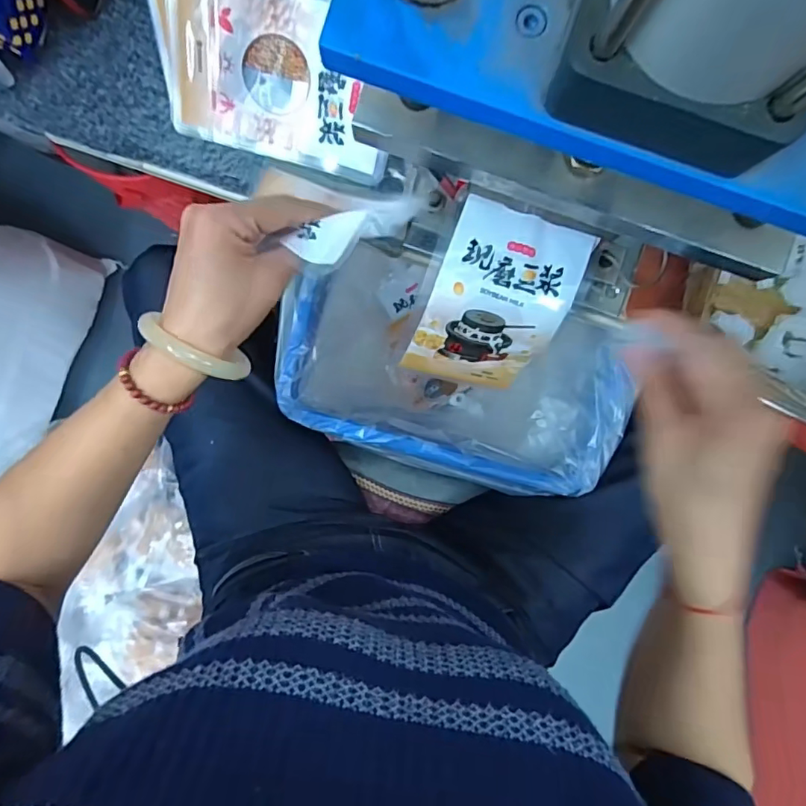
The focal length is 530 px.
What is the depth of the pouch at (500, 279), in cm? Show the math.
Edges: (536, 216), (468, 384)
Real size ~ 13.8 cm
Size in the image = sqrt((536 - 468)**2 + (384 - 216)**2) = 181 px
Distance from the camera = focal length * real size / size in the image = 530 * 13.8 / 181 = 40.4 cm
